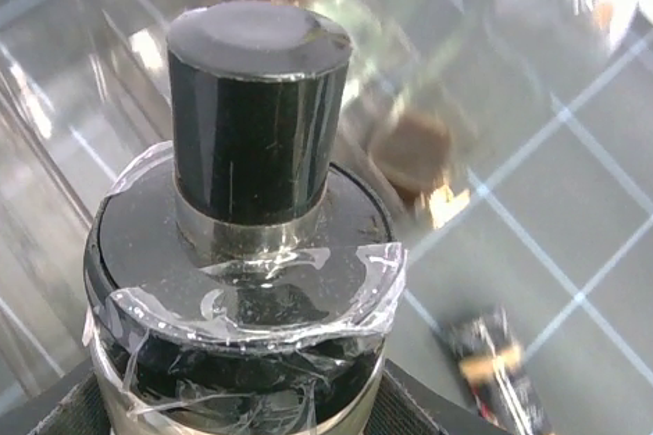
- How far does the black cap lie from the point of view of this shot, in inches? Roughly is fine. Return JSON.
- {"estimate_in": 3}
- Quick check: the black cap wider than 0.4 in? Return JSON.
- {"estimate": true}
